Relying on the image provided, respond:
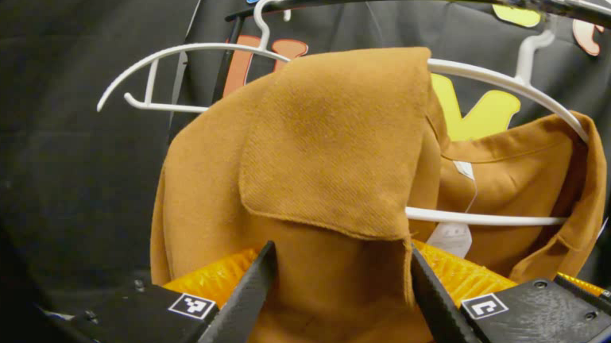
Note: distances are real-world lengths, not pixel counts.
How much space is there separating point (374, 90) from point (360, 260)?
82 millimetres

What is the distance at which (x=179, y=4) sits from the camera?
2.198ft

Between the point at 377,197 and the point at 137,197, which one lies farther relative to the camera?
the point at 137,197

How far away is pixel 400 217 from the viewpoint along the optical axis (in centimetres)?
8.6

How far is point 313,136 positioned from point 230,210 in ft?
0.18

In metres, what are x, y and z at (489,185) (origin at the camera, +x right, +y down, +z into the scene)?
(0.118, 0.015, 0.136)

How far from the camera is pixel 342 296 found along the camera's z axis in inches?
4.45

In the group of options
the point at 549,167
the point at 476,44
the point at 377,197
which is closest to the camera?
the point at 377,197

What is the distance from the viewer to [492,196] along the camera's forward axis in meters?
0.14

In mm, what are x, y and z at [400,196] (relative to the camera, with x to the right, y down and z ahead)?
(33, 11, 86)

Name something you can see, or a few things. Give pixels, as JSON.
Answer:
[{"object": "white hanger", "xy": [502, 82]}]

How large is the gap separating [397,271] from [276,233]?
5.7 centimetres

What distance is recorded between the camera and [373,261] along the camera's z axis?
4.14 inches

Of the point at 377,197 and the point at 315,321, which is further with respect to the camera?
the point at 315,321

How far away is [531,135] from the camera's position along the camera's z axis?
0.12 meters

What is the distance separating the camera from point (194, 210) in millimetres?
118

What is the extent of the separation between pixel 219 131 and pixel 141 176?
888 mm

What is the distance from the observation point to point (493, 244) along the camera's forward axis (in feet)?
0.47
